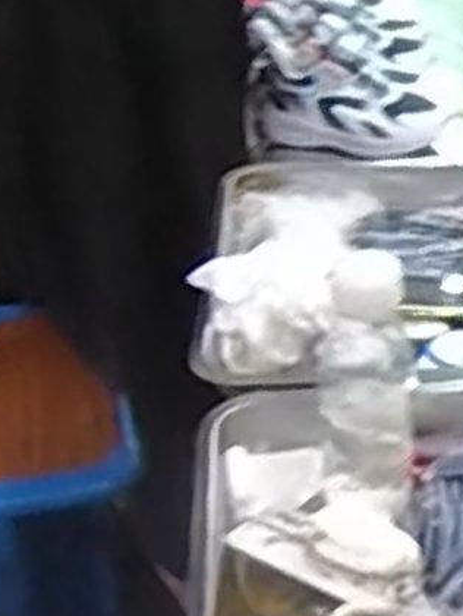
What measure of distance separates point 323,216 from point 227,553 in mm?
424

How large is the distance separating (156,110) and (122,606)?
56.6 cm

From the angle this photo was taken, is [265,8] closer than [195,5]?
No

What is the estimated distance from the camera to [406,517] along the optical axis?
720 millimetres

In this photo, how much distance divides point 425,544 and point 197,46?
73.8cm

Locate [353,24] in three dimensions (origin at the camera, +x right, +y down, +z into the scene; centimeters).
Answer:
(13.9, -32.4, 130.5)

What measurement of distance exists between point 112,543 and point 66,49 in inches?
21.84

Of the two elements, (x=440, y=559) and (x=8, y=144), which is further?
(x=8, y=144)

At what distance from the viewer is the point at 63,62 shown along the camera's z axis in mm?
1302

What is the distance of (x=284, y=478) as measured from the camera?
75.0cm

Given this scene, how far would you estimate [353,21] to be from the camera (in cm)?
131.6

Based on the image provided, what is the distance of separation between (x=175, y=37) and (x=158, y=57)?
0.111 ft

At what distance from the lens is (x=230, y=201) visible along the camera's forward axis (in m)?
1.046

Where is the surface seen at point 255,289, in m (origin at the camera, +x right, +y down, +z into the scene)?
(0.019, -0.014, 0.893)

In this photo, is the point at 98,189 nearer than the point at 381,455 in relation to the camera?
No

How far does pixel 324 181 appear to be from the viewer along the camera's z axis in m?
1.072

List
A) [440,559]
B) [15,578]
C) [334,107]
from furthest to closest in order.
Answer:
[15,578]
[334,107]
[440,559]

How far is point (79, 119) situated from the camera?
1.334m

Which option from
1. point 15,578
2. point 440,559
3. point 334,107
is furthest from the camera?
point 15,578

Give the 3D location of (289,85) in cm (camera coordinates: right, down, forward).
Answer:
(6.0, -23.1, 119.4)

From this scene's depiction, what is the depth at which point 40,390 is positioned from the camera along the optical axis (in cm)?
133.0

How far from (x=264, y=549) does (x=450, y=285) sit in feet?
1.133

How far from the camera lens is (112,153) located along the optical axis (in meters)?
1.342
